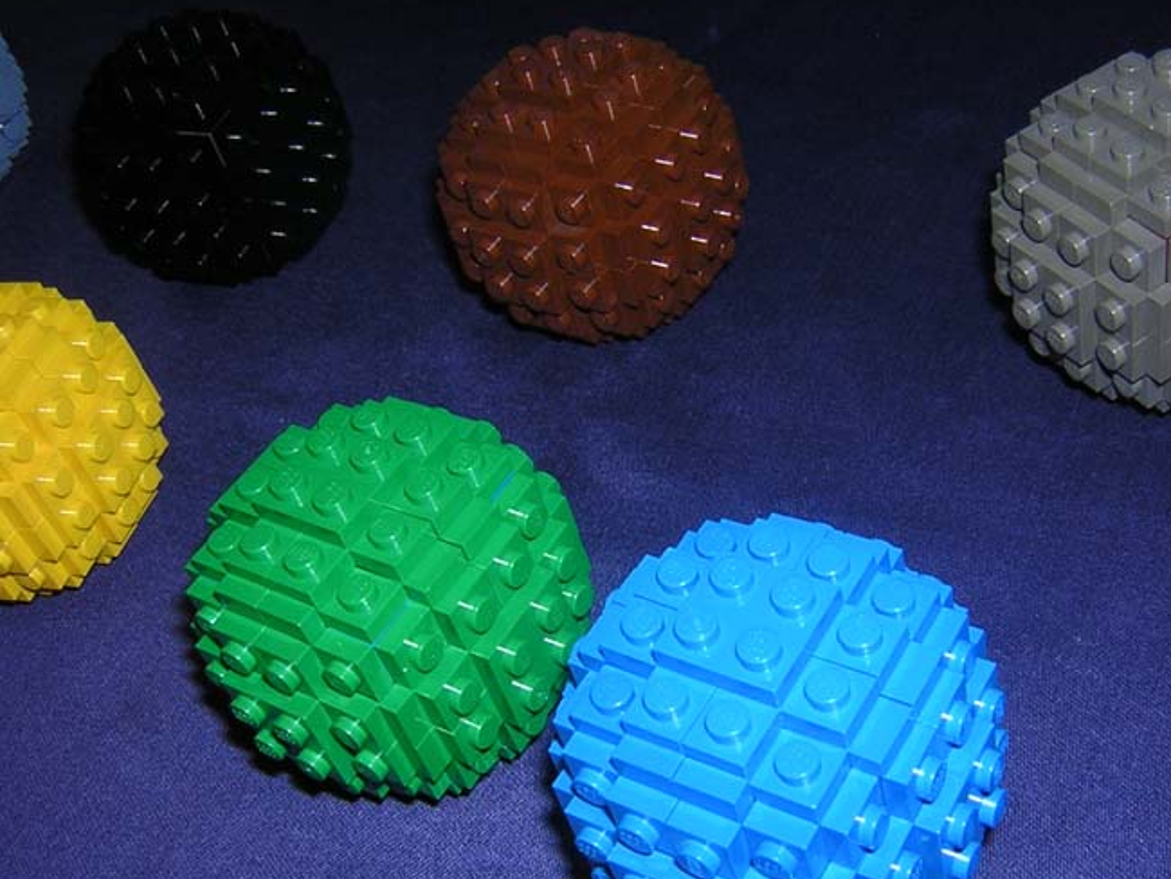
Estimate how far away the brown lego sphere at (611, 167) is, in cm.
27.8
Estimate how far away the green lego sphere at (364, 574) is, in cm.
21.7
